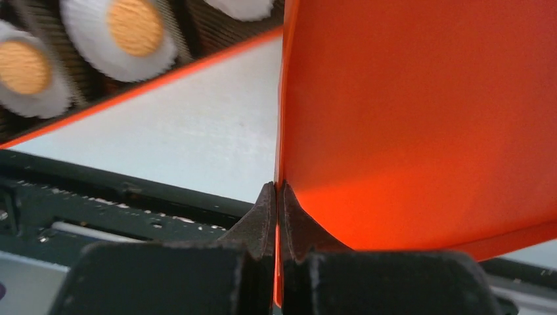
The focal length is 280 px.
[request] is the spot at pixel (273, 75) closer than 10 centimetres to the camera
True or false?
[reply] false
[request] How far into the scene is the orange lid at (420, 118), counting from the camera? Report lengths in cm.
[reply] 17.9 centimetres
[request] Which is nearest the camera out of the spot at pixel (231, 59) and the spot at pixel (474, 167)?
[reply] the spot at pixel (474, 167)
